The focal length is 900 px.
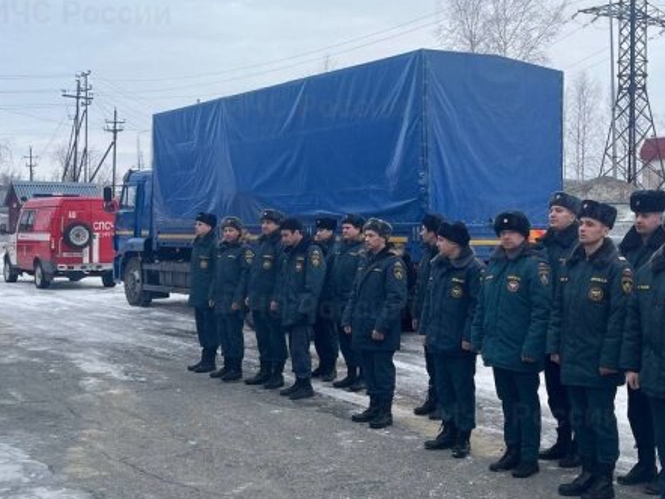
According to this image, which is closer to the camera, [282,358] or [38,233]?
[282,358]

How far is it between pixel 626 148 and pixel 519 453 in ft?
92.9

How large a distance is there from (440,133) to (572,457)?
18.6 ft

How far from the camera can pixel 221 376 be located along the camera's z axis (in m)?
10.0

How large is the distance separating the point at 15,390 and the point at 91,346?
309 centimetres

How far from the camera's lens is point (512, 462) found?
6.34 metres

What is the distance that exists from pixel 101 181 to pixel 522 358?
61916 mm

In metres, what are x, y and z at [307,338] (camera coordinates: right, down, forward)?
(-0.24, 0.89, 9.04)

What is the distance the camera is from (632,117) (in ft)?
106

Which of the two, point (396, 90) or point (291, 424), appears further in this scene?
point (396, 90)

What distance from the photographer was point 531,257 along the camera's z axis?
625cm

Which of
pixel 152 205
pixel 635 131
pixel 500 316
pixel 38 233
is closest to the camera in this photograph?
pixel 500 316

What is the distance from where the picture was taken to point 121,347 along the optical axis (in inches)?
486

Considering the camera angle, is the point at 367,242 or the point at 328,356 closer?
the point at 367,242

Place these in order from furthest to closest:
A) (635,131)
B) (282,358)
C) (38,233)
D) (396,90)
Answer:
1. (635,131)
2. (38,233)
3. (396,90)
4. (282,358)

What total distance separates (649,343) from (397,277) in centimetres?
279

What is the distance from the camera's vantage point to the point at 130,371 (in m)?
10.4

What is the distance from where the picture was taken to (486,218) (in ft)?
38.6

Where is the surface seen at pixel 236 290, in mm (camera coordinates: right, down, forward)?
(-1036, 445, 9846)

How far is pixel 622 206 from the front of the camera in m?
26.1

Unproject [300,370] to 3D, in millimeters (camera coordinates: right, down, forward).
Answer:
(-317, 1192, 8974)

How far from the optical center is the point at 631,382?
543 cm

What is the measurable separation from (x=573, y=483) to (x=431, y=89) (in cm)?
653
